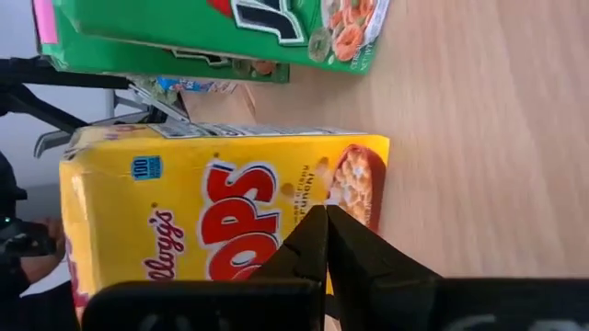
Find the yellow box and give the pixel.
(x=221, y=221)

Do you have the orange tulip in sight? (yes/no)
no

